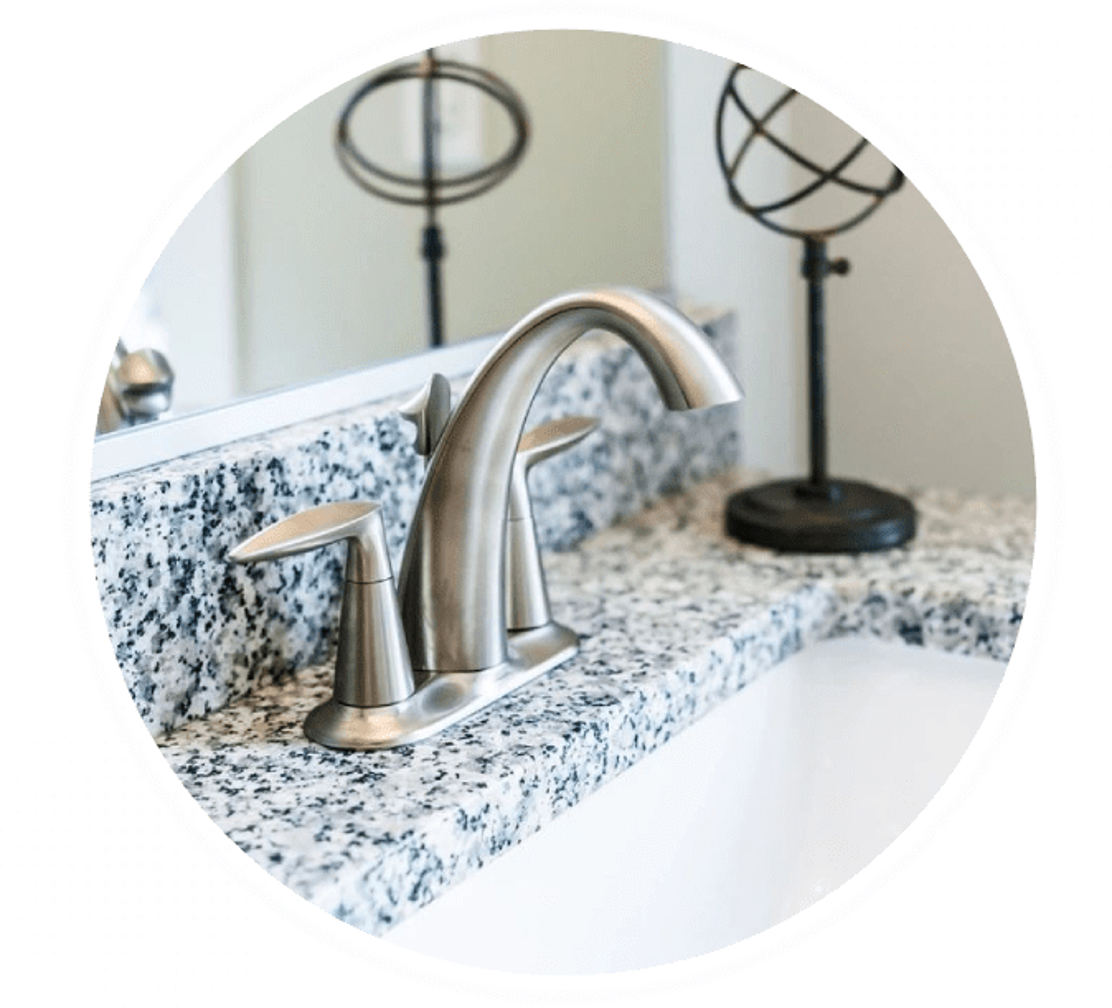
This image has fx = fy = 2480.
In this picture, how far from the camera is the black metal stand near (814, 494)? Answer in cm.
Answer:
~149 centimeters
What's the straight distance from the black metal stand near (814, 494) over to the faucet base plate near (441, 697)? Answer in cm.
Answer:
~36 centimeters
